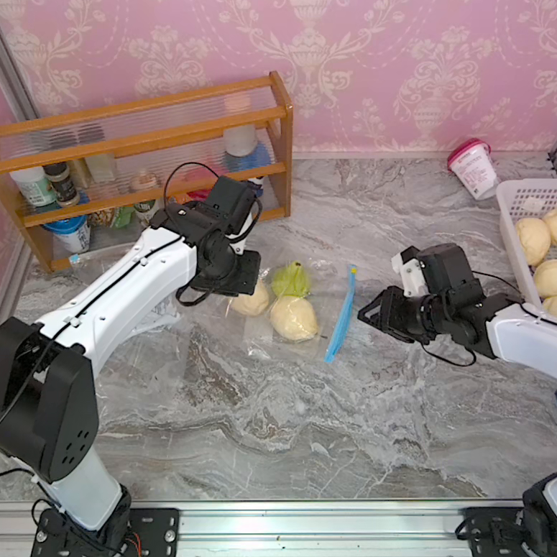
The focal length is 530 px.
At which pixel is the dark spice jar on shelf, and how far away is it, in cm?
(58, 172), 88.7 cm
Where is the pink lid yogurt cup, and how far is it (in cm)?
(470, 159), 113.5 cm
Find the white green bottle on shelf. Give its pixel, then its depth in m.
(33, 185), 0.904 m
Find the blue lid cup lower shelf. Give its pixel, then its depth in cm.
(73, 233), 97.7 cm
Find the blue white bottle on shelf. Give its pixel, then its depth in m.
(244, 152), 1.020 m
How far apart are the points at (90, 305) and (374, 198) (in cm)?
77.2
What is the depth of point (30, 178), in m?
0.892
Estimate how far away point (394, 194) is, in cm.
116.3
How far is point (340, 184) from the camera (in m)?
1.179
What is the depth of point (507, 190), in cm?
104.1
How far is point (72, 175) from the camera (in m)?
0.919
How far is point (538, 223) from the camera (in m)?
1.012
